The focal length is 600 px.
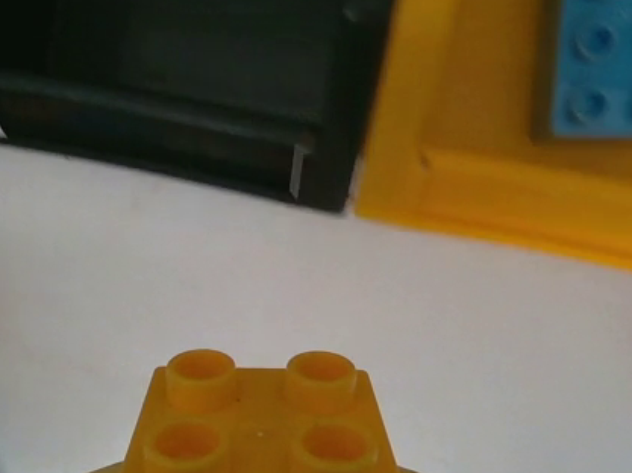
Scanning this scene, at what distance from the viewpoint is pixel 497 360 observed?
7.83 inches

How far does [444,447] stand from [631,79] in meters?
0.12

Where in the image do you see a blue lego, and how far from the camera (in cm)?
[616, 31], 16.8 cm

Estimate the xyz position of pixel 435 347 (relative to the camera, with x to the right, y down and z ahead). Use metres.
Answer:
(0.039, 0.037, 0.200)

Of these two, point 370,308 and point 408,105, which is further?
point 370,308

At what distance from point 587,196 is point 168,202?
12.6cm

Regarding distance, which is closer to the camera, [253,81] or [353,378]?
[353,378]

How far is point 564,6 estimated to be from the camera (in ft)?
0.56

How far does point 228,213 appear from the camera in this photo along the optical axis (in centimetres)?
20.1

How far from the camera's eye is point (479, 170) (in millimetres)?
152

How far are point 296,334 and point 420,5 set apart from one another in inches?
4.54

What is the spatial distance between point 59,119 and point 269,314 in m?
0.09

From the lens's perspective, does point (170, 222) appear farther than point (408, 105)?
Yes

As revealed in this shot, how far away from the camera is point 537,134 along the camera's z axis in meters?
0.18

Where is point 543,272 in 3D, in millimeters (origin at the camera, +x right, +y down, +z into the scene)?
(71, 12, 197)

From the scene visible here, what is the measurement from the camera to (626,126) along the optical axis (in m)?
0.17

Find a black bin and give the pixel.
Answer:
[162, 129]

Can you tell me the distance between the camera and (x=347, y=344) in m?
0.20

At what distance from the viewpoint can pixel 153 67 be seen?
7.77 inches
